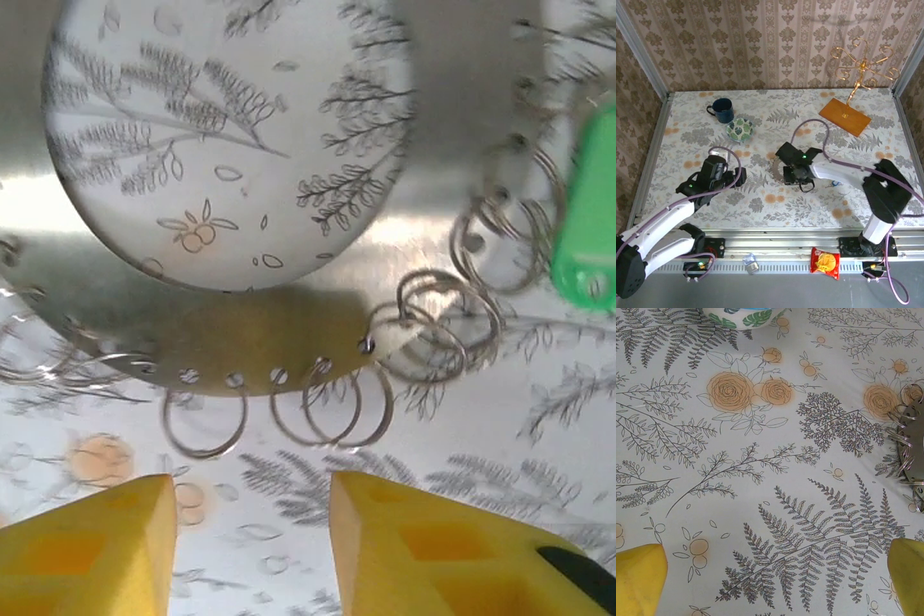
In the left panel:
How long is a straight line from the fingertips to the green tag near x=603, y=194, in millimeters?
102 mm
